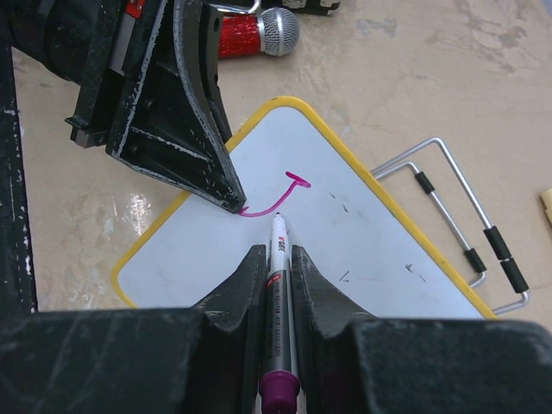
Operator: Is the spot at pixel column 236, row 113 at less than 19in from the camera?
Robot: yes
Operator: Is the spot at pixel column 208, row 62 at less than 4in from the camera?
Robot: no
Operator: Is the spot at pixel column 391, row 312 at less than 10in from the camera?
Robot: yes
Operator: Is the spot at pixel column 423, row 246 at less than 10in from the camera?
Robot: yes
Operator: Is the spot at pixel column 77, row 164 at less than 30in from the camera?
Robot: yes
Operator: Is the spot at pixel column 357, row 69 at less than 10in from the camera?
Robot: no
